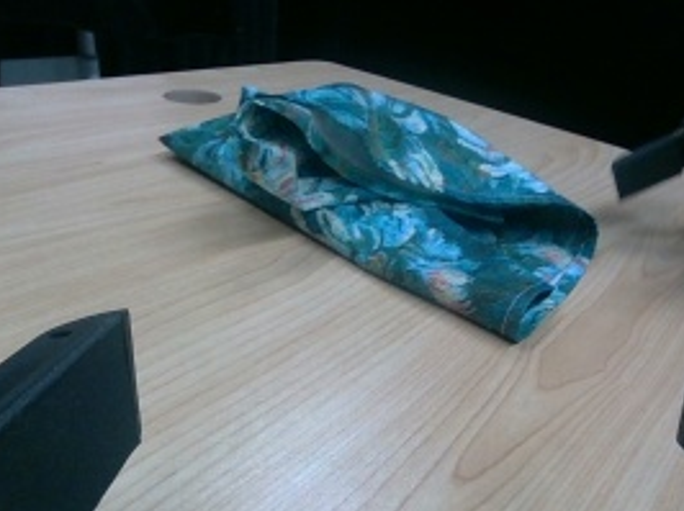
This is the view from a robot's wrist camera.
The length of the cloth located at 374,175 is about 18.0 cm.
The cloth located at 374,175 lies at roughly 28.0 cm from the camera.
